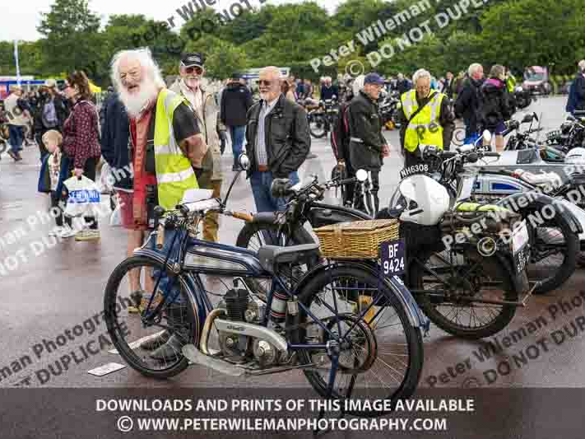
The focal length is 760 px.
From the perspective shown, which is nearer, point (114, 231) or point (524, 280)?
point (524, 280)

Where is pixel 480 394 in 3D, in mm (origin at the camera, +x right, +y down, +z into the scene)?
(1092, 1016, 4448)

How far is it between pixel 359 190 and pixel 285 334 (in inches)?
186

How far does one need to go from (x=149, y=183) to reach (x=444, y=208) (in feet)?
6.87

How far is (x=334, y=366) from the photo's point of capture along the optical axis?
4069 mm

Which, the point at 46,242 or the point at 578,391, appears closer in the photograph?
the point at 578,391

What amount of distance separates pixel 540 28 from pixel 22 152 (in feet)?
187

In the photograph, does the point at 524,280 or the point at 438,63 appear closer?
the point at 524,280

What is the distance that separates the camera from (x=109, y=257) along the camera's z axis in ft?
27.3

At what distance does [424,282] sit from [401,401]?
1481 millimetres

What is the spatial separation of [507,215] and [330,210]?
1.35 metres

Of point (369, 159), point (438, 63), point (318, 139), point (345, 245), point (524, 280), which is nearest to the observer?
point (345, 245)

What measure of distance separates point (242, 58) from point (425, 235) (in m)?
68.0

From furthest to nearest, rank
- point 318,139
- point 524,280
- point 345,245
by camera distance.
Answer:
point 318,139 > point 524,280 > point 345,245

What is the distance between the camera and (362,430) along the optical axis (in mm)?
3994

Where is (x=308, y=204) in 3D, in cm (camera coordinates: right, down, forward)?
(12, -11, 549)

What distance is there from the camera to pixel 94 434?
159 inches

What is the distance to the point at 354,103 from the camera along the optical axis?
8679 mm

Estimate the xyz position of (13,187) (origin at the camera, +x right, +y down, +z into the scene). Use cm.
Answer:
(-525, -60, 1431)

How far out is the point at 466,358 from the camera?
5.03 meters

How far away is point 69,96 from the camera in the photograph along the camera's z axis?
8890 mm

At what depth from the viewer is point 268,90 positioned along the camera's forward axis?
6.85m

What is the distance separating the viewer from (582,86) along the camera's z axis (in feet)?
54.1
